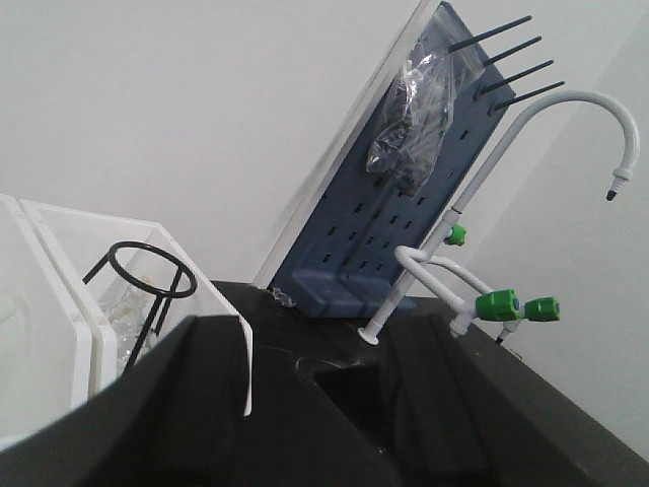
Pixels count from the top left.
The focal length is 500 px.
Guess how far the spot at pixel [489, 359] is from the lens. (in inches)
50.2 inches.

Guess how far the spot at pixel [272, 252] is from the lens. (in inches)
33.6 inches.

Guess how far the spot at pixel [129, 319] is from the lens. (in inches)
17.7 inches.

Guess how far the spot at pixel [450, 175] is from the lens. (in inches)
41.9 inches.

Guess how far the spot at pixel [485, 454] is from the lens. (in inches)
2.8 inches.

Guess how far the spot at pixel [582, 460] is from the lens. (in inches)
39.9 inches.

